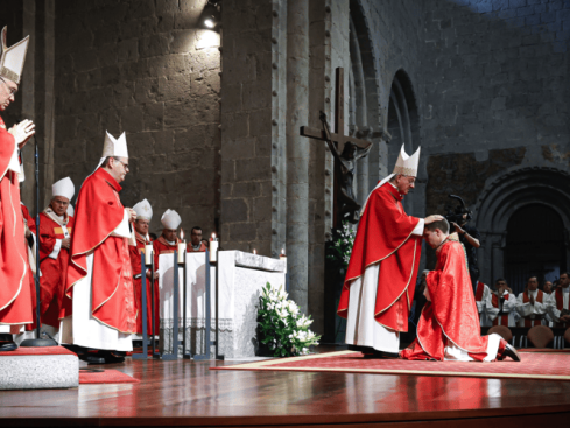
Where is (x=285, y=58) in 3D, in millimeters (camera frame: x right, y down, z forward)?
(1, -2147, 10324)

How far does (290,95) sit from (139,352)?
171 inches

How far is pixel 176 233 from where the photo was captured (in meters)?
10.2

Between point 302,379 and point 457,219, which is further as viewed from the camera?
point 457,219

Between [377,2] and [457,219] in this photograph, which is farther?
[377,2]

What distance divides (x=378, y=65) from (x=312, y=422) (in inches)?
512

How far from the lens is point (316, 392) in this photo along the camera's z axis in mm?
3472

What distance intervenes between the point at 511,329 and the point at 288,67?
4.88 m

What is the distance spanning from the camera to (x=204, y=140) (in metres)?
10.8

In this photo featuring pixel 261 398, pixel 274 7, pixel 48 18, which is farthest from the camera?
pixel 48 18

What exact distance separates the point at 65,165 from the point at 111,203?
648cm

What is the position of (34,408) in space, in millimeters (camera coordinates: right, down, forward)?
(-922, 716, 2769)

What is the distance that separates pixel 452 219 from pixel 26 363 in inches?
209

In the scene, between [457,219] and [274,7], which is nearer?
[457,219]

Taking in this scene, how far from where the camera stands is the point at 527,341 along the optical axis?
10.9m

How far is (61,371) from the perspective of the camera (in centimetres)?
356

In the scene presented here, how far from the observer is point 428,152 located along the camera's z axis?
1800 cm

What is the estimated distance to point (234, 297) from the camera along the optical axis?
6.51 m

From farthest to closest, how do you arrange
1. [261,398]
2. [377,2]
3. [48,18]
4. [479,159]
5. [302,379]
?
[479,159] → [377,2] → [48,18] → [302,379] → [261,398]

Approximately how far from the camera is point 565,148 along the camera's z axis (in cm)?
1672

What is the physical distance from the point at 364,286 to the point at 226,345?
132 centimetres

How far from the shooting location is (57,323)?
666 centimetres

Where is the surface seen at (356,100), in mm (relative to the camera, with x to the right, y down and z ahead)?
(1414, -2247, 14778)
